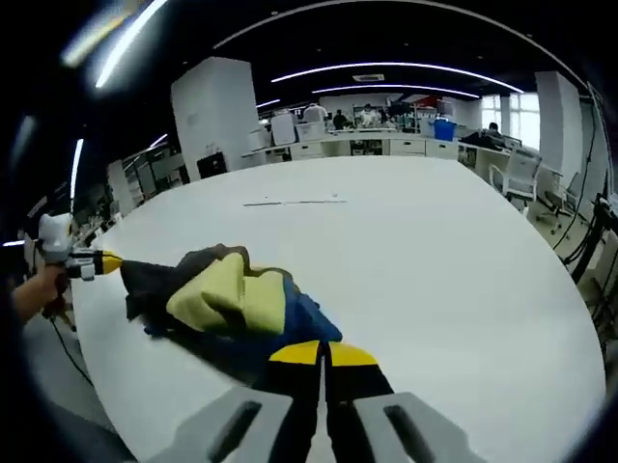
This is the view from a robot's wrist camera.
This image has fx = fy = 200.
1. i need the depth for the surface at (340, 127)
No need to be exact. Write numbers in words.
One hundred eighty-nine inches.
2. How much more depth does the surface at (281, 127) have than the surface at (205, 299)? No need to be exact. Write numbers in words.
Seventy-eight inches.
3. Find the real distance, not the image one, between the surface at (205, 299) and the surface at (330, 297). No need to be exact. Write numbers in words.
Five inches.
4. Next: the surface at (333, 179) or the surface at (330, 297), which is closer to the camera?
The surface at (330, 297).
